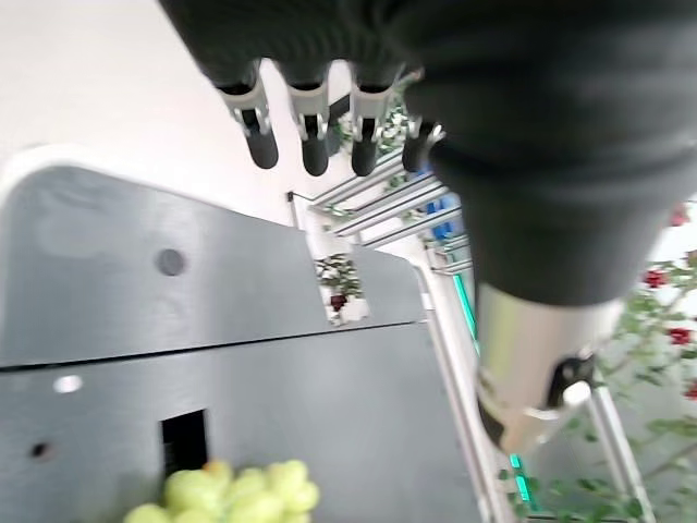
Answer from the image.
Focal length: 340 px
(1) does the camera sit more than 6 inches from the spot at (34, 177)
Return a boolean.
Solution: true
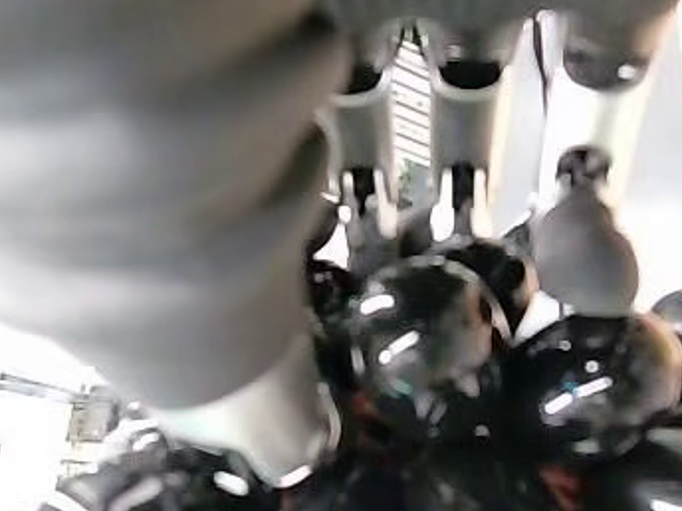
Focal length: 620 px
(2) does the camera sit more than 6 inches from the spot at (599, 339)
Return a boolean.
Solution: false
